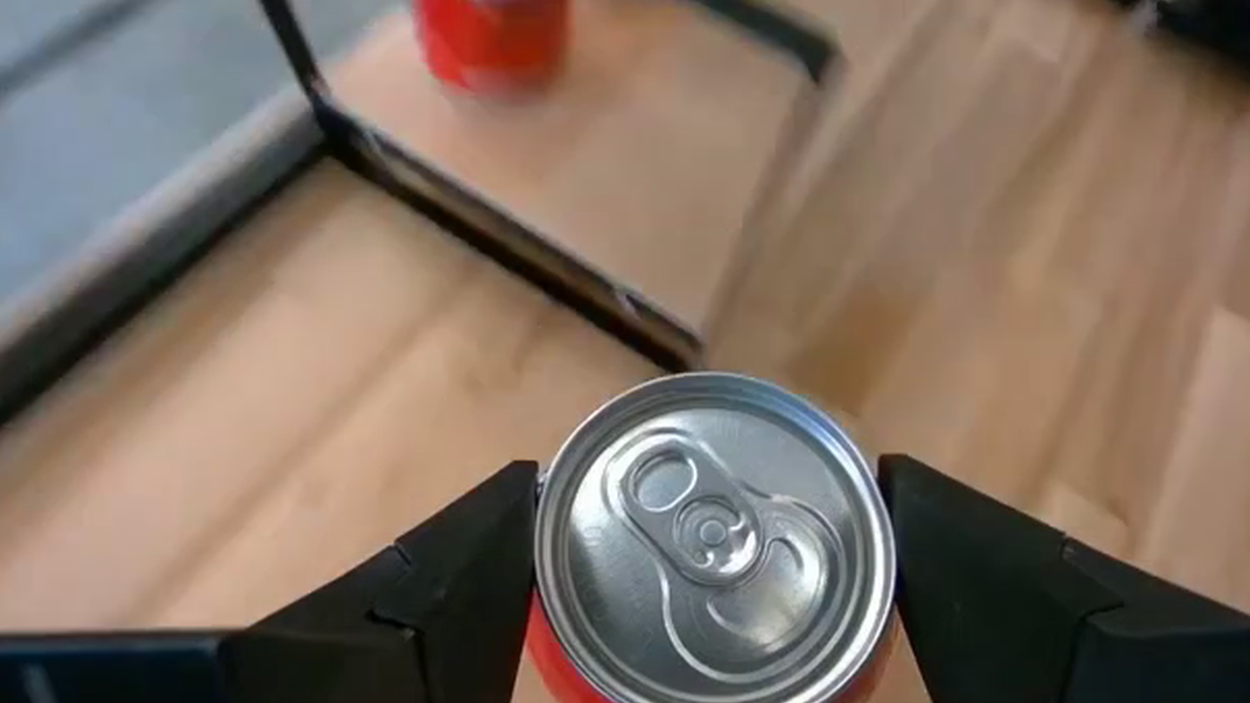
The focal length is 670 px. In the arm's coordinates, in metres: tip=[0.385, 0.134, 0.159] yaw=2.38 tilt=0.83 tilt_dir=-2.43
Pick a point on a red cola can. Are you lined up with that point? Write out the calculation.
Red cola can: pixel (709, 627)
Going straight down, the gripper lands at: (709, 491)
Error right in the picture ≈ -0.003 m
Error up in the picture ≈ -0.023 m
Picture right, in the arm's axes = (cos(yaw), sin(yaw)) = (cos(2.38), sin(2.38)) = (-0.724, 0.690)
Picture up, in the arm's axes = (-sin(yaw), cos(yaw)) = (-0.690, -0.724)
Move = error right × picture right + error up × picture up = -0.003 × (-0.724, 0.690) + (-0.023) × (-0.690, -0.724) = (0.018, 0.015) m
Goal = tip + move = (0.385, 0.134) + (0.018, 0.015) = (0.403, 0.149) m
Length of the move = √(0.018² + 0.015²) = 0.023 m
Lined up (within 0.02 m)? 0.023 ≥ 0.02, so no
